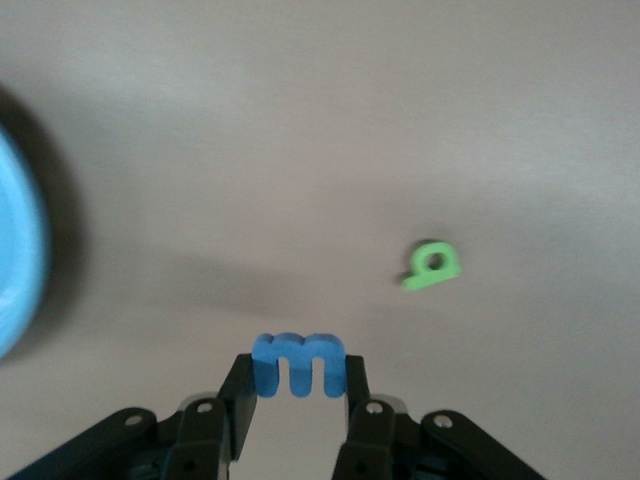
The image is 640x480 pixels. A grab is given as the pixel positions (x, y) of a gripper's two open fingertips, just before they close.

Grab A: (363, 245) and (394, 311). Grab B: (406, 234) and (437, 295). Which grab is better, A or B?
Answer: B

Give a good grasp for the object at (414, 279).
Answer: [[413, 227], [437, 297]]

